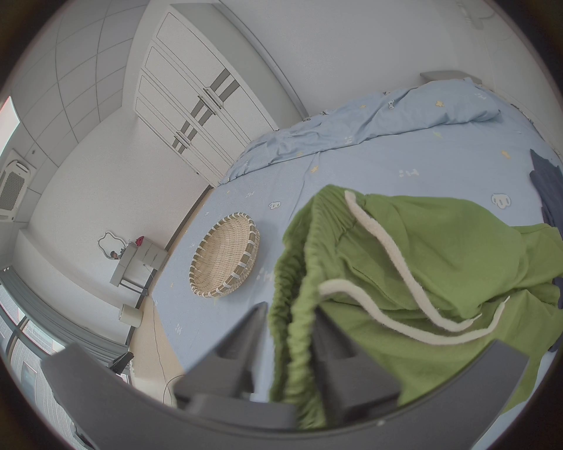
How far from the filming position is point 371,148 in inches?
16.19

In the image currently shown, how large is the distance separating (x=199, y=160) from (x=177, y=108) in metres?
0.73

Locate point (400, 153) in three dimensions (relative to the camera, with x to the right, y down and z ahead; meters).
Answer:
(0.337, -0.200, 0.329)

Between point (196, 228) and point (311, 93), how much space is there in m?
1.54

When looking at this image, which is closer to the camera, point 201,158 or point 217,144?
point 217,144

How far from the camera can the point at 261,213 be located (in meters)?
0.53

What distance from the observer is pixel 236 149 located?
1.44 meters

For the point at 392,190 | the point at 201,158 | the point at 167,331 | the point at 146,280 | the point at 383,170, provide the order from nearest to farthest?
the point at 392,190 → the point at 383,170 → the point at 167,331 → the point at 201,158 → the point at 146,280

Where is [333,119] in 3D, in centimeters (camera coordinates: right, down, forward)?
(23.3, -45.9, 55.7)

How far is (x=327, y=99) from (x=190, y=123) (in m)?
1.42

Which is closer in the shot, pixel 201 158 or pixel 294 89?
pixel 294 89

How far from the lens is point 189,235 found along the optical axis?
873mm

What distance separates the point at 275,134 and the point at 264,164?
366 mm

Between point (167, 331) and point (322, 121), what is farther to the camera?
point (322, 121)

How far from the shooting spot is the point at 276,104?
108.7 cm

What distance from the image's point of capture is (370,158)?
38.7 cm

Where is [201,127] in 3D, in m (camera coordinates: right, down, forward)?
(-0.823, -1.015, 1.305)

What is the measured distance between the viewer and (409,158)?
303 mm

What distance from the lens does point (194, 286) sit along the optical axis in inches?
14.72

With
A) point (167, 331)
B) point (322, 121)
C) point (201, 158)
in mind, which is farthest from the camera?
point (201, 158)

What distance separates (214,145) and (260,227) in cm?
148.0

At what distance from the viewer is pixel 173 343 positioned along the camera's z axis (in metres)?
0.38

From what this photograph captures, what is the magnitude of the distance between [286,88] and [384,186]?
151.5 cm
